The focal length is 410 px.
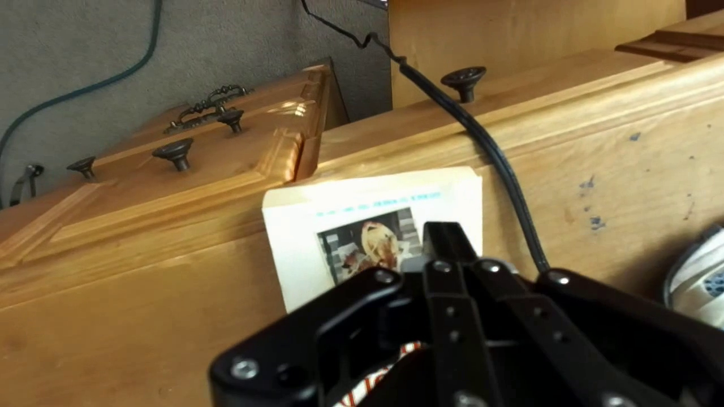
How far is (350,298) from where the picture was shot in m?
0.109

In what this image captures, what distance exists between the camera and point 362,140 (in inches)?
10.99

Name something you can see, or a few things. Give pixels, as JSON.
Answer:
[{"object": "black cord", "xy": [504, 163]}]

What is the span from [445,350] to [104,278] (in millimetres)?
218

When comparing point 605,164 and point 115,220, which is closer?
point 605,164

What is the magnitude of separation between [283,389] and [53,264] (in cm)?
21.8

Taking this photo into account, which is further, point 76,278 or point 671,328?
point 76,278

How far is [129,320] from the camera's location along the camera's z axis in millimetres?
243

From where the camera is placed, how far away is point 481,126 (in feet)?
0.707

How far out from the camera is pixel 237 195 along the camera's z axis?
24.2cm

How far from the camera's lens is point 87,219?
0.276m

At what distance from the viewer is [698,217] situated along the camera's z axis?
9.26 inches

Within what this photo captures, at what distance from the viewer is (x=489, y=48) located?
1.766ft

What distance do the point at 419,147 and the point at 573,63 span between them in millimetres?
162

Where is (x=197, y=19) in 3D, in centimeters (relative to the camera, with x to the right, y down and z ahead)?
(-34.7, -38.5, 86.2)

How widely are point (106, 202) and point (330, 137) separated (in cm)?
17.2

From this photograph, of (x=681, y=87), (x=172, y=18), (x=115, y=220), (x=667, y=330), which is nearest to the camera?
(x=667, y=330)

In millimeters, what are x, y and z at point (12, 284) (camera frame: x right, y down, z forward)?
(-199, 45, 235)
